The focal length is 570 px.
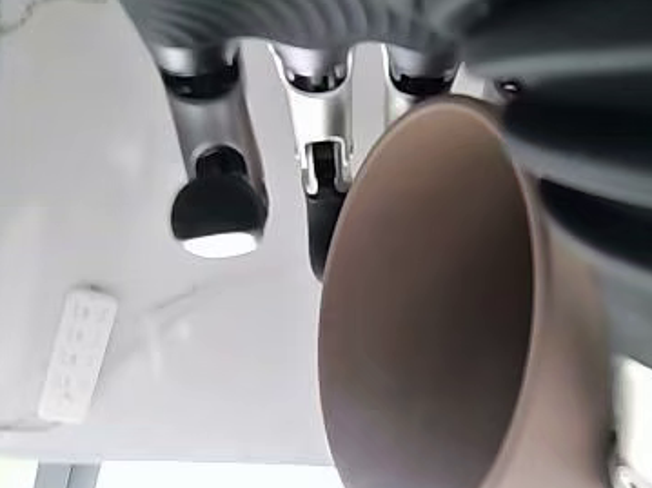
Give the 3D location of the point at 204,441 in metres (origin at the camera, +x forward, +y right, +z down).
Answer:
(1.026, -0.215, 0.357)

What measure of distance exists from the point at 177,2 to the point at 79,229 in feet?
2.801

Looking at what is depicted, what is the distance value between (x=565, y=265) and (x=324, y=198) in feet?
0.334

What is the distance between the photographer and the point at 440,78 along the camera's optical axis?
13.3 cm

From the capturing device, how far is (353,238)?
138 millimetres

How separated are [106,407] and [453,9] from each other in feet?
3.296

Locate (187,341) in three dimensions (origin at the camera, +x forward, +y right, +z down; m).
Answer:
(0.971, -0.225, 0.166)

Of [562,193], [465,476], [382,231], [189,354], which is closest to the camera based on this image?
[562,193]

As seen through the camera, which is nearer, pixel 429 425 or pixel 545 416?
pixel 545 416

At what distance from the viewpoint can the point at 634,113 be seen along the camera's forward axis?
0.178ft

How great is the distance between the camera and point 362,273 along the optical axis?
0.458ft

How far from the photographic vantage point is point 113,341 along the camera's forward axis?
3.064ft

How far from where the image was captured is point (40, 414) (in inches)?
36.04

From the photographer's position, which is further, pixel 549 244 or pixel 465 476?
pixel 465 476

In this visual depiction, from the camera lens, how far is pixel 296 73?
0.139 metres

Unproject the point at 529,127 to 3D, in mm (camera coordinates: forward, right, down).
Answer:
(64, 24, -13)

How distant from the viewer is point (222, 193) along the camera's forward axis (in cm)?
13.4

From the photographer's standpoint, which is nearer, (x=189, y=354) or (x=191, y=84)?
(x=191, y=84)

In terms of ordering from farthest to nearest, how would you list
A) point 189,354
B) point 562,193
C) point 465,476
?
point 189,354 > point 465,476 > point 562,193

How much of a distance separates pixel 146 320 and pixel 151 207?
0.180m

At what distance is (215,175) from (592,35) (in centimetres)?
9.7

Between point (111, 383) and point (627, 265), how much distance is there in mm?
991

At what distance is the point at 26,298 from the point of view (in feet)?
2.894
